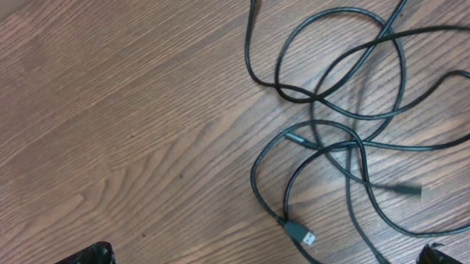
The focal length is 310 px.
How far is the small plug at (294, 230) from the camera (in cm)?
32.8
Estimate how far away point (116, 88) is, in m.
0.377
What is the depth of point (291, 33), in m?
0.349
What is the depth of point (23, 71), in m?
0.396
